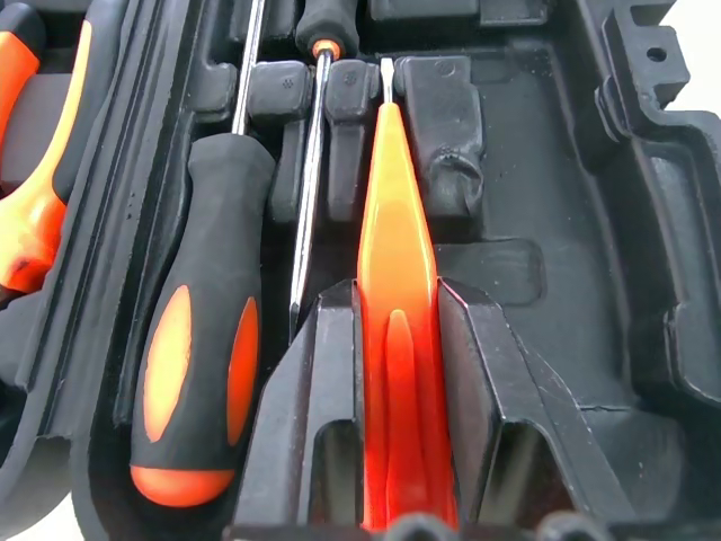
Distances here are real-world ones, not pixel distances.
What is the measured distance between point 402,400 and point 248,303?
4.4cm

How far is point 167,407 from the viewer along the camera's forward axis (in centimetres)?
9.1

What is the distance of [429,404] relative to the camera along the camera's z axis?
3.19 inches

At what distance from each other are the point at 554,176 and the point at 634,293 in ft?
0.128

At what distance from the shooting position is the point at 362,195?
11.6 centimetres

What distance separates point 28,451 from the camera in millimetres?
92

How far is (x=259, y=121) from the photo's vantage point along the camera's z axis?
125 mm

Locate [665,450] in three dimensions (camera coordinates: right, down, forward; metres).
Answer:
(0.066, 0.038, 0.095)

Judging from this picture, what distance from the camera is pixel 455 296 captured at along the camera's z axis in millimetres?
86

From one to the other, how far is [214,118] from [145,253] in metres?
0.044

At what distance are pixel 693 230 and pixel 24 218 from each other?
0.163 m

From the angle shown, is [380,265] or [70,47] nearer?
[380,265]

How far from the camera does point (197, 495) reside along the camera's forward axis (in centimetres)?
9.0

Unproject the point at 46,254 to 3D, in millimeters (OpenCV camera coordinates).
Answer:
(-81, -5, 114)

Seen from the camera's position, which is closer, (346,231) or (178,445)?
(178,445)

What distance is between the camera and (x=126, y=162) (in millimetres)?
117

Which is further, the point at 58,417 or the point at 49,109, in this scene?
the point at 49,109

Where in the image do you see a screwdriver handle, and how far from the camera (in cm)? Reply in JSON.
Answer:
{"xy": [197, 361], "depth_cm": 9.4}
